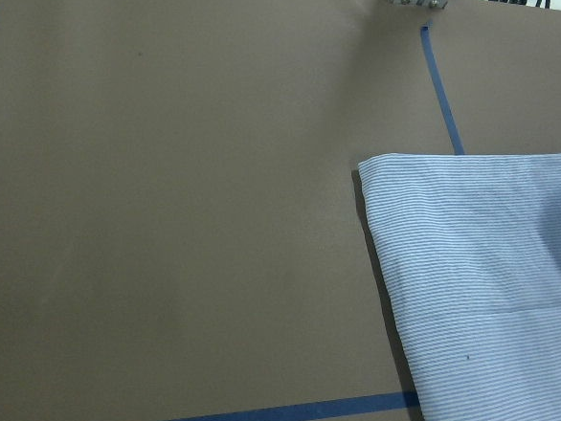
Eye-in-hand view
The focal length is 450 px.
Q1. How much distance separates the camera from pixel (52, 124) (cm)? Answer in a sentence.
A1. The scene depth at pixel (52, 124) is 31.6cm.

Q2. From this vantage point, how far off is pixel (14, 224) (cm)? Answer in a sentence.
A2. Pixel (14, 224) lies at roughly 28.3cm from the camera.

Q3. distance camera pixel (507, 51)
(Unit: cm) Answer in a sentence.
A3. Relative to the camera, pixel (507, 51) sits at a depth of 46.1cm.

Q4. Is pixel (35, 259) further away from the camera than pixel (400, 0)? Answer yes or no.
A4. no

